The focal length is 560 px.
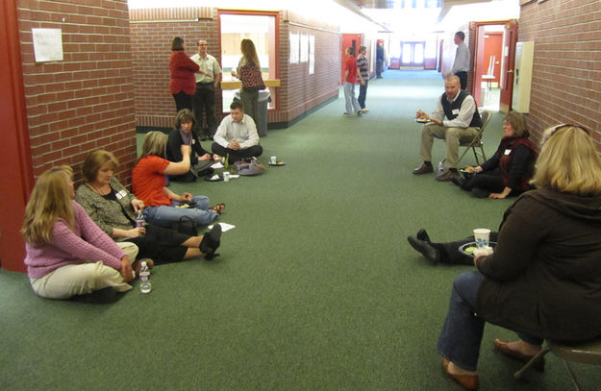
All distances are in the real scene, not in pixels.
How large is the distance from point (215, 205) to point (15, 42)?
9.01ft

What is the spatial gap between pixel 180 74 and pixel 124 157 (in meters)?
4.69

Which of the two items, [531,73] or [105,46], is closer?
[105,46]

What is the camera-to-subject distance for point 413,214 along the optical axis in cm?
572

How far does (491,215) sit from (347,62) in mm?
8801

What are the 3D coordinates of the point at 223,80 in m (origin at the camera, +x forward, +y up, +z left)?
(11.45, 2.35, 1.56)

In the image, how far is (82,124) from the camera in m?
4.53

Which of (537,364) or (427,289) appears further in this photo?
(427,289)

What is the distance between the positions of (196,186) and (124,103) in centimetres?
194

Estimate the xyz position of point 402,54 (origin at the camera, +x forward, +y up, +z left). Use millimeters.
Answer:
(46094, 11563, -8338)

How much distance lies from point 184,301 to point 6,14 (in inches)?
87.4

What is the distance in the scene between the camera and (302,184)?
6.99 metres

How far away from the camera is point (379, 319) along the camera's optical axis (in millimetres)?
3486

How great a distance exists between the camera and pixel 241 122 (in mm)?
7887

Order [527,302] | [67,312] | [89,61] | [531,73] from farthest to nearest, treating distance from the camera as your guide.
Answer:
[531,73] > [89,61] > [67,312] > [527,302]

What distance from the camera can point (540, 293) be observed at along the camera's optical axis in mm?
2350

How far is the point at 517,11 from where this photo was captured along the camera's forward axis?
13945 millimetres

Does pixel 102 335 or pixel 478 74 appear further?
pixel 478 74

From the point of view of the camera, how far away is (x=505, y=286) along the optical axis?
2.43 metres

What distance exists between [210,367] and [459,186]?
468 cm

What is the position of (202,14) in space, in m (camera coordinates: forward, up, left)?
(10.34, 3.32, 1.80)

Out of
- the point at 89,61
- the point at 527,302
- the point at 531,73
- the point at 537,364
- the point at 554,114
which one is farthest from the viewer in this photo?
the point at 531,73

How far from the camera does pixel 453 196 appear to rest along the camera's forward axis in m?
6.45
